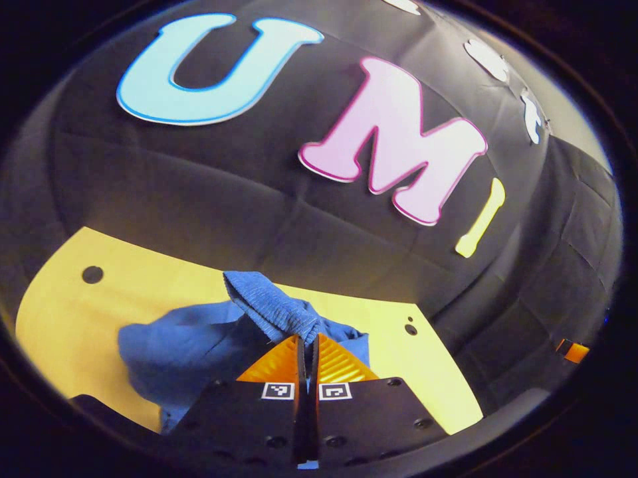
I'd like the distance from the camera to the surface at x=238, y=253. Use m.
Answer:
0.424 m
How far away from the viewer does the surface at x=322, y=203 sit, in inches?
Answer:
15.4 in
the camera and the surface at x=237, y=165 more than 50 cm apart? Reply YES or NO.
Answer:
NO
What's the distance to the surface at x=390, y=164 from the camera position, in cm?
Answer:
35.0 cm
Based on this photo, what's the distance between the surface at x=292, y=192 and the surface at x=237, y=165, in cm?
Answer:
11.0 cm
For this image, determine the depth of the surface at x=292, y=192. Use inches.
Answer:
14.3 in
